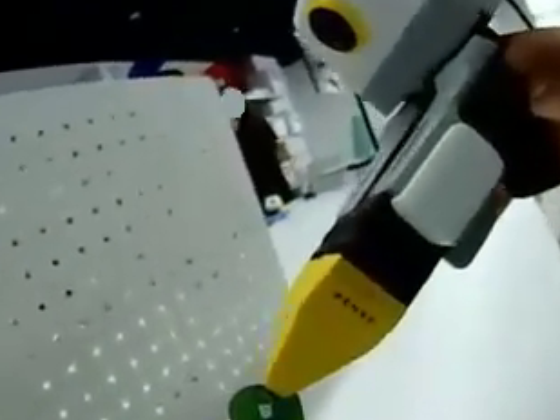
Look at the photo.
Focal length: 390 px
The green hook at (263,415) appears at a camera distance of 0.107 m.
The camera depth at the point at (19,84) is 2.475 m.
The range from the camera to the point at (223,167) is 0.441 m.
The camera depth at the point at (399,78) is 0.144 m.
The estimated depth of the point at (530,236) from the camera is 0.554 m.
